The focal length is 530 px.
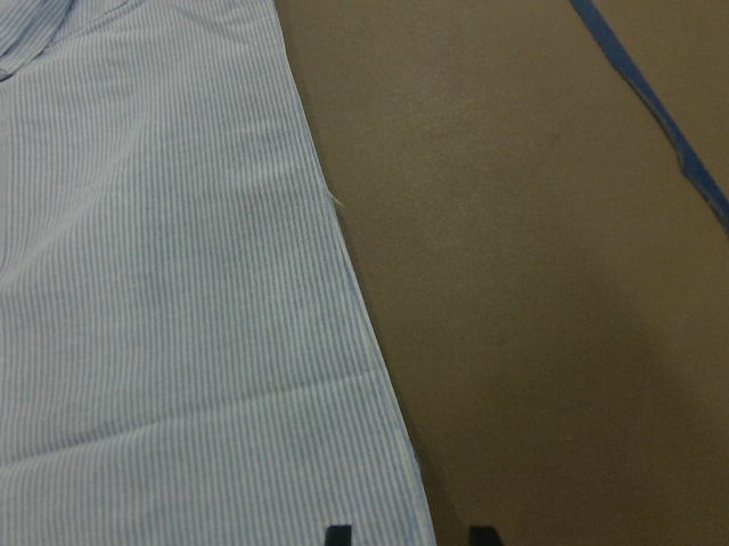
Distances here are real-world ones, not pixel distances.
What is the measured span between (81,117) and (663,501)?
305 millimetres

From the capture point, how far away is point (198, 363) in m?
0.206

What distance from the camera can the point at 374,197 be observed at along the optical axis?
0.754 ft

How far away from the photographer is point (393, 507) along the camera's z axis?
174 mm

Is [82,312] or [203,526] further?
[82,312]

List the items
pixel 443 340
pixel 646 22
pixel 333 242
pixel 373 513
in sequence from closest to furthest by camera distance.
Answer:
pixel 373 513 → pixel 443 340 → pixel 333 242 → pixel 646 22

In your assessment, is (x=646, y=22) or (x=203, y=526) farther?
(x=646, y=22)

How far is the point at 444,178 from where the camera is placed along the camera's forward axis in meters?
0.229

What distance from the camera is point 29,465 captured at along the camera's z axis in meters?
0.197

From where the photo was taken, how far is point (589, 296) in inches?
7.76

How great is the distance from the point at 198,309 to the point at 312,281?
48 mm

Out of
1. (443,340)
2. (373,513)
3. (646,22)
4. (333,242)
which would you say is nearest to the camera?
(373,513)

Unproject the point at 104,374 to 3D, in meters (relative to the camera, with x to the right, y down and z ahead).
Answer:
(-0.104, 0.041, 0.209)

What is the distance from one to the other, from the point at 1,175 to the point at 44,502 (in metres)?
0.163

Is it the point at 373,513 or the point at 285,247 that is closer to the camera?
the point at 373,513

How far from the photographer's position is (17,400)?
0.685ft

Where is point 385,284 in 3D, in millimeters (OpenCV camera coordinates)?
(8, 5, 211)

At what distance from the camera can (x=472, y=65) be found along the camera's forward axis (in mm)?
255

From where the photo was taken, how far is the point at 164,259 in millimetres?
227

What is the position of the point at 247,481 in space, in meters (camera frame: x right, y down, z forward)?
(-0.041, 0.074, 0.184)

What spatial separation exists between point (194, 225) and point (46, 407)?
0.305 ft

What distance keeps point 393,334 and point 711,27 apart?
8.21 inches

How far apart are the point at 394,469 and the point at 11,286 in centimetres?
18.4
